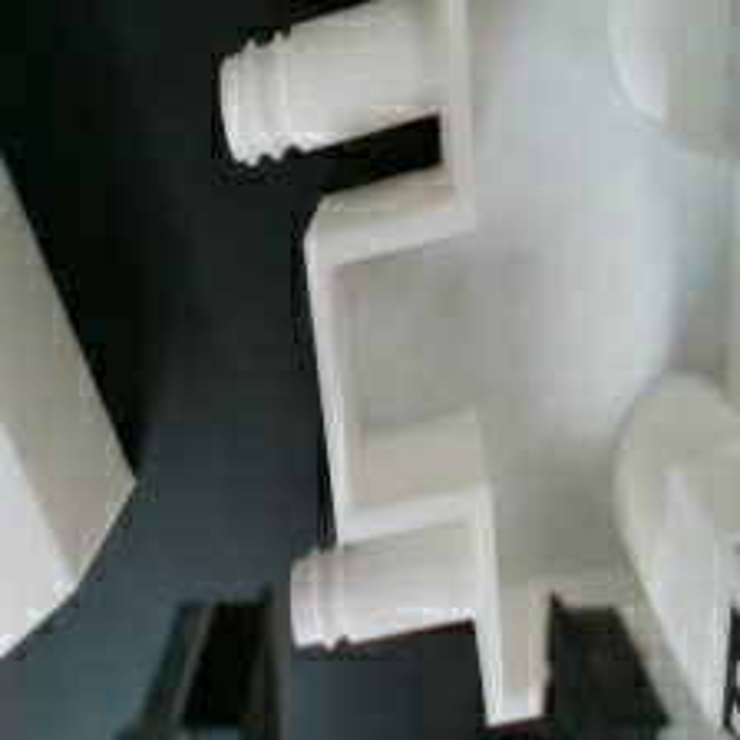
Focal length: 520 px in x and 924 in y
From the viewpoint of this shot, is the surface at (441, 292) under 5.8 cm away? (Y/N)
N
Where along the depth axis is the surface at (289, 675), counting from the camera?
16.0 cm
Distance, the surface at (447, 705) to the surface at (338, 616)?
4.8 cm
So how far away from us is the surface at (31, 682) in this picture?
16.4 cm
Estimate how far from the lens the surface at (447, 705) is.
16.0 cm
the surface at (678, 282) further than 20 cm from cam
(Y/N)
N
